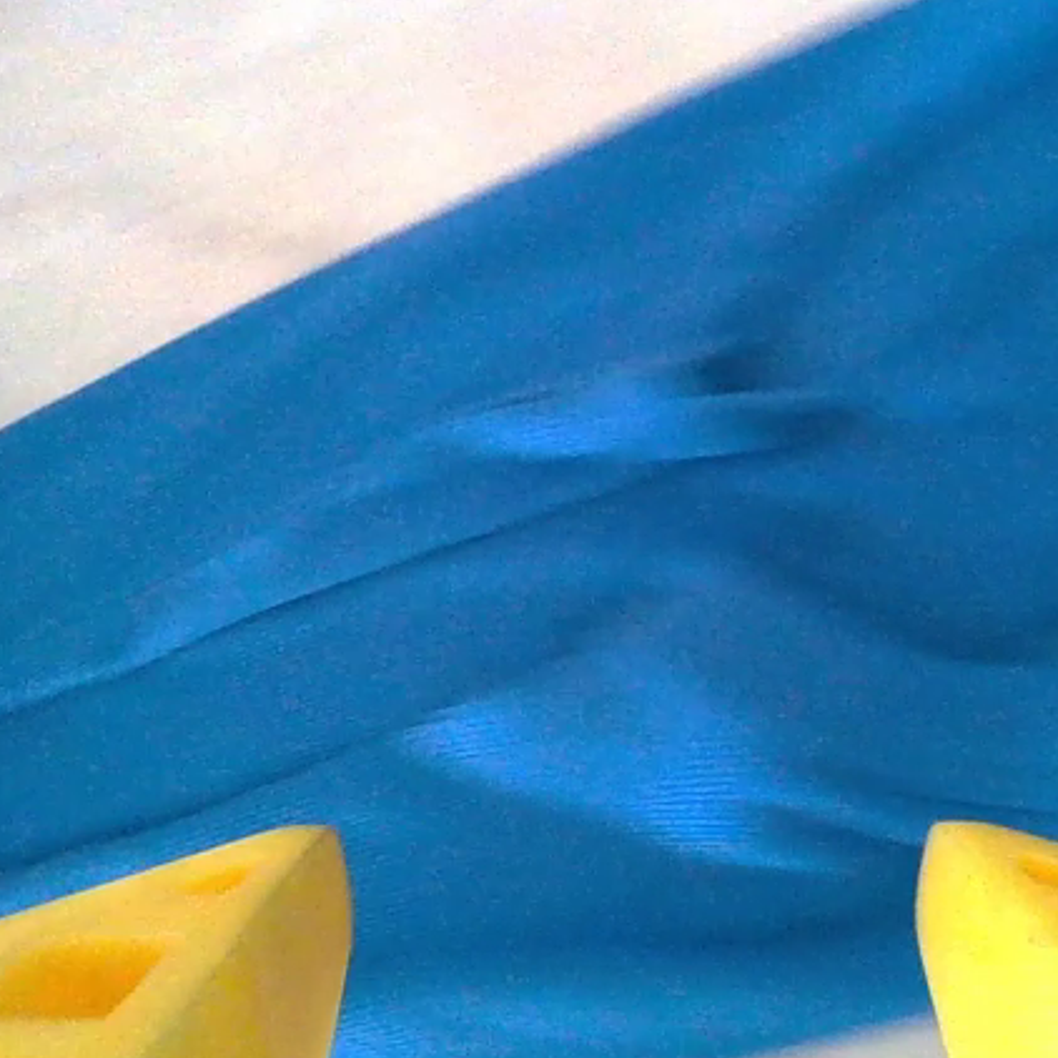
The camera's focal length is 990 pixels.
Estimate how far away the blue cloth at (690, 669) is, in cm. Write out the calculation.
Real size ≈ 19.7 cm
Endpoints: (555, 165), (790, 1039)
Apparent size = √((790 - 555)² + (1039 - 165)²) = 905 px
Distance from the camera = focal length × real size / apparent size = 990 × 19.7 / 905 = 21.6 cm
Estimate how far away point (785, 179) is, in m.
0.22
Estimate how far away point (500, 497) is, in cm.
22.4
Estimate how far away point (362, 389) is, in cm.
24.5
